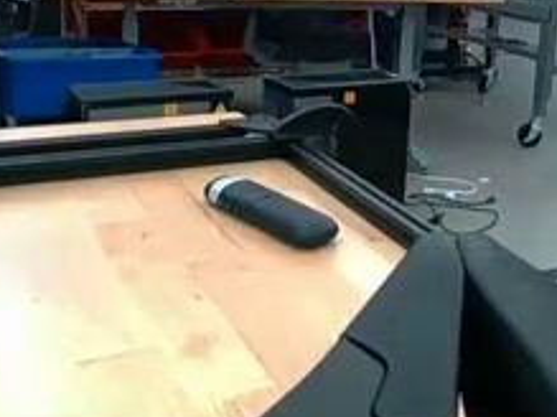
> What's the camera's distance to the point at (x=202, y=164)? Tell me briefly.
Looks like 32.2 inches.
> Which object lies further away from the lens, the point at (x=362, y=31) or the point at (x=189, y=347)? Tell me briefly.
Probably the point at (x=362, y=31).
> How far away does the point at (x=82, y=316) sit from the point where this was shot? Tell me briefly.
I'd estimate 20.8 inches.
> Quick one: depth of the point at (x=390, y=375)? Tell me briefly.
Around 2.7 inches.
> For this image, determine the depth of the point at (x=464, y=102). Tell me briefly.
Around 176.6 inches.
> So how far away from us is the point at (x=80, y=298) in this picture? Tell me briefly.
About 21.6 inches from the camera.
